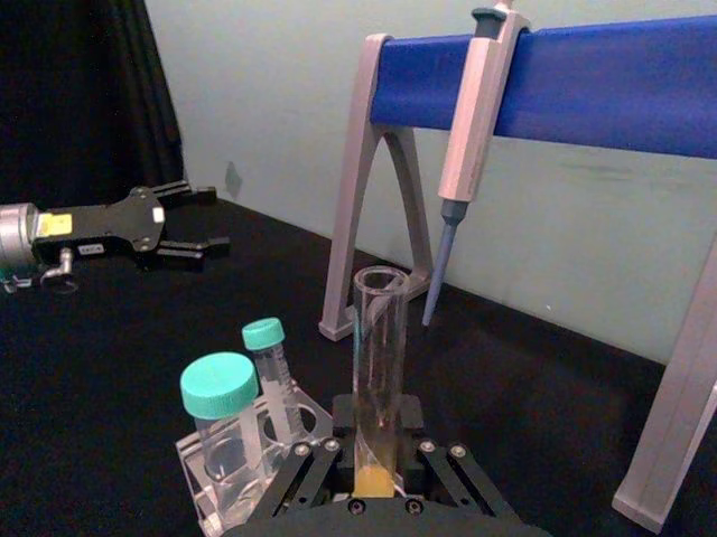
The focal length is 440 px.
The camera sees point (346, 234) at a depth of four hundred one millimetres.
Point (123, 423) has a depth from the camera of three hundred forty-one millimetres.
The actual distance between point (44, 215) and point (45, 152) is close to five hundred ninety-three millimetres.
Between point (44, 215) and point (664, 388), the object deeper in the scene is point (44, 215).
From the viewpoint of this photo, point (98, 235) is three hundred fifty-six millimetres away.
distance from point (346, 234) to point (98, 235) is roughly two hundred six millimetres
